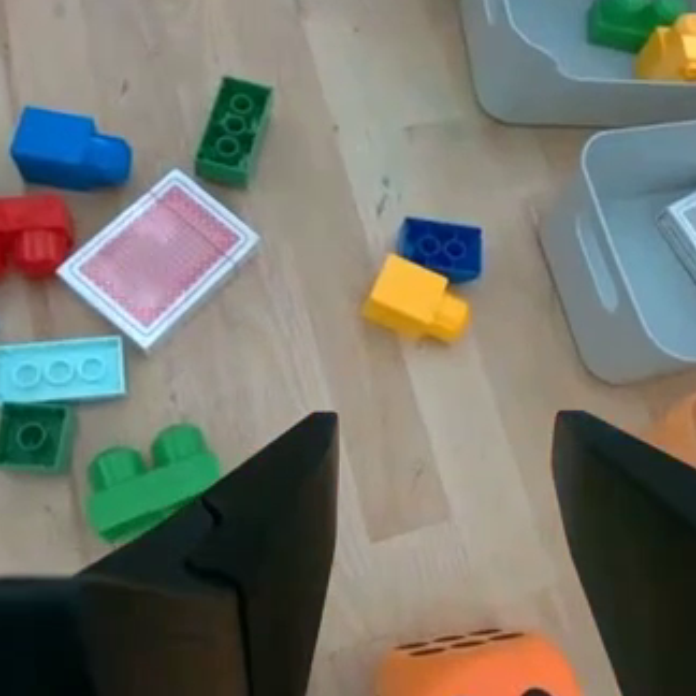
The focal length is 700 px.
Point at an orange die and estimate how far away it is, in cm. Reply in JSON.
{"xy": [471, 667], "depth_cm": 28.4}
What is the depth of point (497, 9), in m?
0.434
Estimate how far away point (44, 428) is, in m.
0.337
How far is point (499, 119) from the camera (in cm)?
47.7
